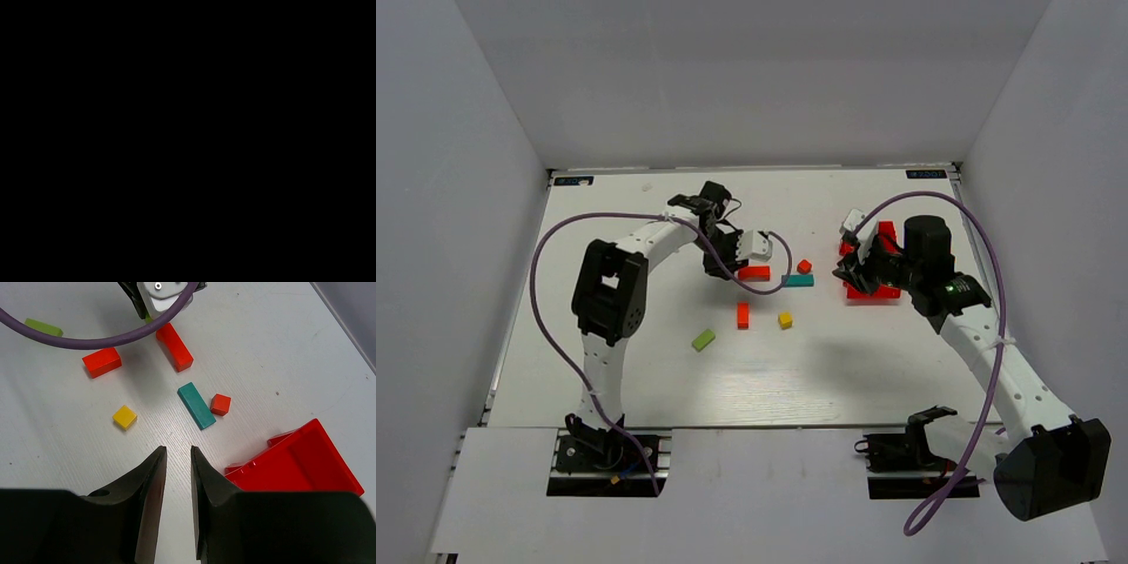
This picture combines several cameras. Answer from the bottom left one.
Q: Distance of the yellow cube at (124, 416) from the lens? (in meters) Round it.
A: 0.33m
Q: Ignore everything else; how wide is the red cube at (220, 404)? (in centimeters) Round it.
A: 3cm
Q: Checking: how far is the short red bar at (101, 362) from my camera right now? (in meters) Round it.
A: 0.34m
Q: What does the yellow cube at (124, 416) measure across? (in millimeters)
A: 28mm
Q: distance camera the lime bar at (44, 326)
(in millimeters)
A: 344mm
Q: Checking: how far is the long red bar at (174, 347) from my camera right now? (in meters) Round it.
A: 0.36m
